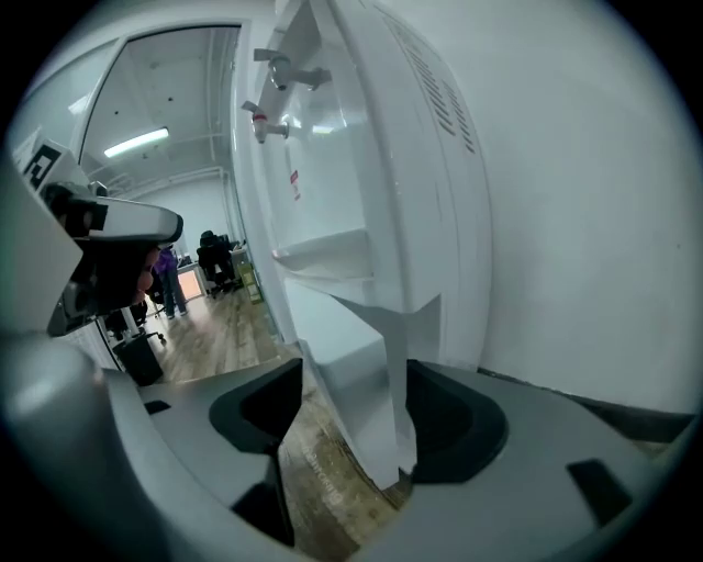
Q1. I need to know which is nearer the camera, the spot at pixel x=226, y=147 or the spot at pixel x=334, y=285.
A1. spot at pixel x=334, y=285

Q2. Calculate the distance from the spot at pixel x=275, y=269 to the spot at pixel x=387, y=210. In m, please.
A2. 0.74

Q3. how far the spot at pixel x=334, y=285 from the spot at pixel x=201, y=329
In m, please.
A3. 1.81

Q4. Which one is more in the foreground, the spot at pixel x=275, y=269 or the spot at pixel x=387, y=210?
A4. spot at pixel x=387, y=210

